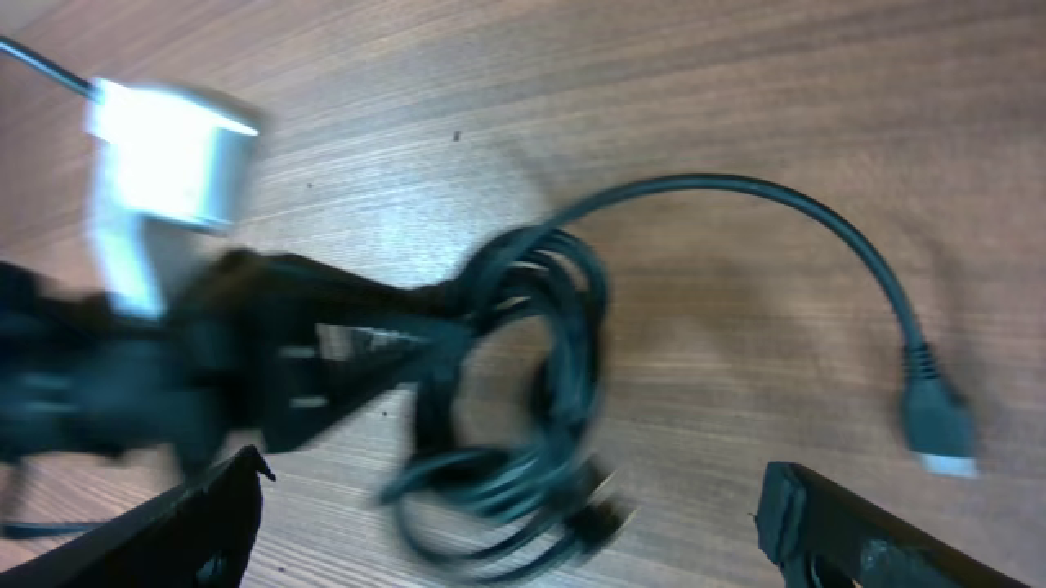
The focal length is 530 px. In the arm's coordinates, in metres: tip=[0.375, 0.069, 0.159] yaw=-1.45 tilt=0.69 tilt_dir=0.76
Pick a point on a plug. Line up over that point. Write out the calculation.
Plug: pixel (935, 410)
Spot straight below the gripper: (679, 404)
Offset right in the image ≈ 0.096 m
Offset up in the image ≈ 0.003 m
Image right, in the arm's axes = (cos(yaw), sin(yaw)) = (cos(-1.45), sin(-1.45)) = (0.121, -0.993)
Image up, in the arm's axes = (-sin(yaw), cos(yaw)) = (0.993, 0.121)
Move = offset right × image right + offset up × image up = 0.096 × (0.121, -0.993) + 0.003 × (0.993, 0.121) = (0.015, -0.095) m
New position = tip + move = (0.375, 0.069) + (0.015, -0.095) = (0.390, -0.026) m
Distance to move = √(0.015² + (-0.095)²) = 0.096 m
Lined up already (within 0.02 m)? 0.096 ≥ 0.02, so no
